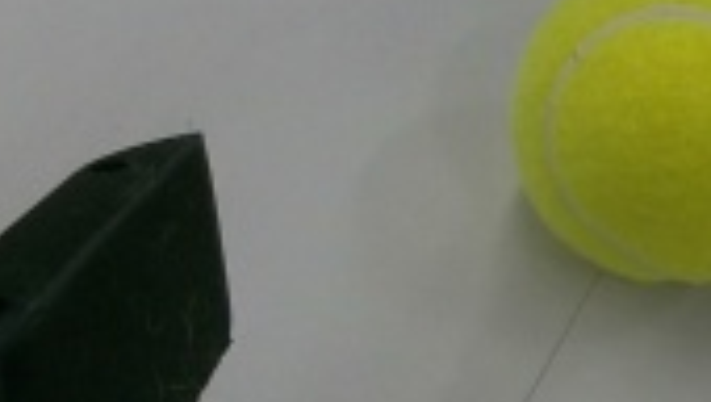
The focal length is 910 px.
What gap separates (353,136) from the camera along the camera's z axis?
218mm

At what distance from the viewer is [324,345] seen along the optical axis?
0.184m

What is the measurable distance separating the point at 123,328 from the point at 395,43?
0.162 meters

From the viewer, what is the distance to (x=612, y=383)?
0.179m

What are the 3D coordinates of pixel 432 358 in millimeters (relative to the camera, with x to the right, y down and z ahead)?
(16, 32, 182)

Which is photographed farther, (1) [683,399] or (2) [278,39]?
(2) [278,39]

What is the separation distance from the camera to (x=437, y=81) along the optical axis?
229 mm

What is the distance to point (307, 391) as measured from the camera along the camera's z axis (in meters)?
0.178

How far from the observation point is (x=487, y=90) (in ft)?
0.748

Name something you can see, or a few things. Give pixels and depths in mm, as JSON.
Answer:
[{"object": "ball", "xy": [683, 115], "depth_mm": 148}]

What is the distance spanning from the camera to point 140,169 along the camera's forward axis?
0.309 feet

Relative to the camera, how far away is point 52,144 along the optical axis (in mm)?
214

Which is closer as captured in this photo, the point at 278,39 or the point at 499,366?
the point at 499,366

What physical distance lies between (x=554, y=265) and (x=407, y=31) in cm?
7.8

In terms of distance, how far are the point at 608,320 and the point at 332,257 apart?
0.060 meters

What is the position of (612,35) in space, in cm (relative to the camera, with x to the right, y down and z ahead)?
(4.5, -2.9, 15.6)

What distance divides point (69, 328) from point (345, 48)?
166mm

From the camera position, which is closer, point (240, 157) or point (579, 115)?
point (579, 115)
